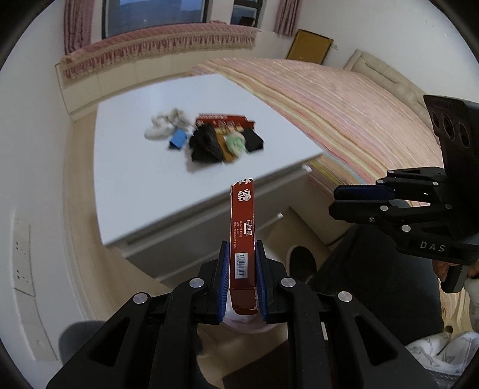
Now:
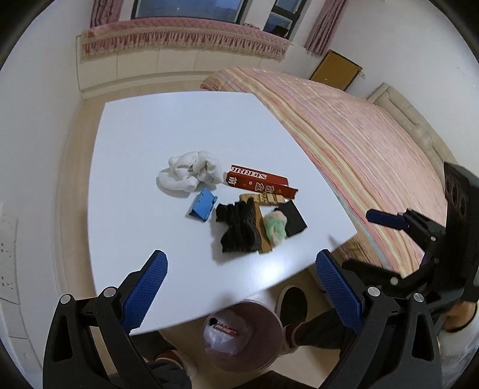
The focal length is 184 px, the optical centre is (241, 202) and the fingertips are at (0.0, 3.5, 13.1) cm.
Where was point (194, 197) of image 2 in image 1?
[171, 136]
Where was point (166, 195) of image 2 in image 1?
[151, 141]
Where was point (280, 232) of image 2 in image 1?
[239, 146]
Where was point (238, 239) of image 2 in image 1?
[200, 145]
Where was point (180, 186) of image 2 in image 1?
[160, 131]
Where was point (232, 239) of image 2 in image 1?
[196, 148]
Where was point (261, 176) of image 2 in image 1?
[222, 117]
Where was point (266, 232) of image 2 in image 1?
[227, 148]
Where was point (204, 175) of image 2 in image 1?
[177, 120]
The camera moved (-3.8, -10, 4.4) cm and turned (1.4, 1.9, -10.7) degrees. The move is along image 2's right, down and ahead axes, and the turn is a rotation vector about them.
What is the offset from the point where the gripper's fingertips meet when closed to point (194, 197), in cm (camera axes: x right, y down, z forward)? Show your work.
Same point in image 1: (171, 136)
Lens distortion: too large to triangulate
Depth by eye ≈ 20.1 cm
Right of the camera = (x - centre x) * depth / focal length = (194 - 241) * 20.1 / 184 = -5.1 cm
Down from the camera = (y - centre y) * depth / focal length = (197 - 202) * 20.1 / 184 = -0.5 cm
From the fingertips = (right, down, depth) - fingertips = (-5.1, -0.5, 20.1) - (0.0, 3.5, 13.1) = (-5.1, -4.0, 7.0) cm
Between the fingers? no
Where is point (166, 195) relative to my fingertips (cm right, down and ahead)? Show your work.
Same point in image 1: (151, 141)
Lens distortion: too large to triangulate
Depth by eye ≈ 19.2 cm
Right of the camera ≈ -8.4 cm
Down from the camera ≈ -0.8 cm
From the fingertips = (right, down, depth) - fingertips = (-8.4, -0.8, 19.2) - (0.0, 3.5, 13.1) = (-8.4, -4.3, 6.1) cm
Between the fingers? no
